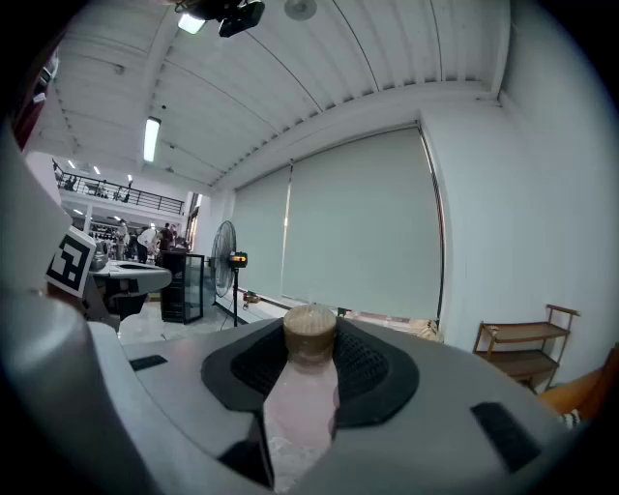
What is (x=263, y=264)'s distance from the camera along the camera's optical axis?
217.9 centimetres

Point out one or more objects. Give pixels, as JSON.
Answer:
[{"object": "container", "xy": [303, 406]}]

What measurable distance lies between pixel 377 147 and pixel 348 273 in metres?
1.438

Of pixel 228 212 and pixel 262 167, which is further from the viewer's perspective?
pixel 228 212

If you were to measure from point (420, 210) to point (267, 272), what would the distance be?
2038 millimetres

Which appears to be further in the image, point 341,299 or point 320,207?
point 320,207

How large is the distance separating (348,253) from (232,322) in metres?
2.111

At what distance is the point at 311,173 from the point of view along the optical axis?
6.113 ft

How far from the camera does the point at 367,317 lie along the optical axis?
151.1 centimetres

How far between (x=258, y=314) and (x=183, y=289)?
118.2 centimetres

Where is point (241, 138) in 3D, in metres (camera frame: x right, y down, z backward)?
(-1.161, -1.755, -1.935)

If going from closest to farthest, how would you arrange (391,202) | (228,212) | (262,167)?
(391,202) < (262,167) < (228,212)

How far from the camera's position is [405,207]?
1201mm

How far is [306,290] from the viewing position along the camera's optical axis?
66.09 inches

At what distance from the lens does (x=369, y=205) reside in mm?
1391

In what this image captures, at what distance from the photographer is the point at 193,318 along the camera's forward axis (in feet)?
5.769

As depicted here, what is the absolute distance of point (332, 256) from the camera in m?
1.553

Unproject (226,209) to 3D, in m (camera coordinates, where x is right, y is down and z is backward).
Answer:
(-1.906, -0.821, -2.937)
